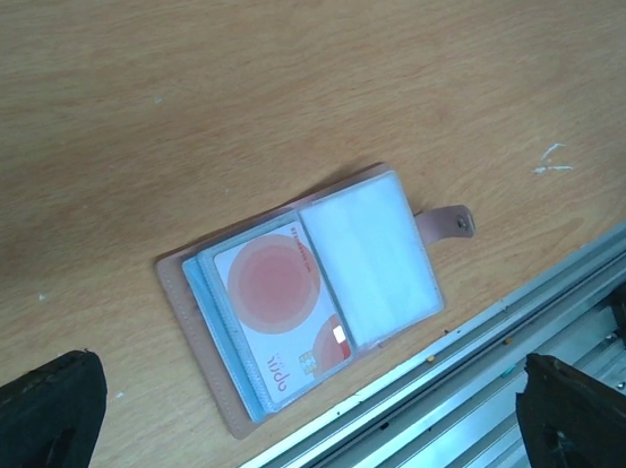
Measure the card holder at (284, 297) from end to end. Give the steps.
Real size ≈ 17.3 cm
Edge pixels: (194, 351), (472, 222)
Apparent size = √((472 - 194)² + (351 - 222)²) = 306 px
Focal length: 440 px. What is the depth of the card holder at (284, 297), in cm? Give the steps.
Distance from the camera = focal length · real size / apparent size = 440 · 17.3 / 306 = 24.9 cm
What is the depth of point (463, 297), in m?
0.309
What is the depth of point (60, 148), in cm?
21.7
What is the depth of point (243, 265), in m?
0.234
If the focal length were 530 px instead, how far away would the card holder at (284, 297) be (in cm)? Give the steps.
Distance from the camera = focal length · real size / apparent size = 530 · 17.3 / 306 = 30.0 cm
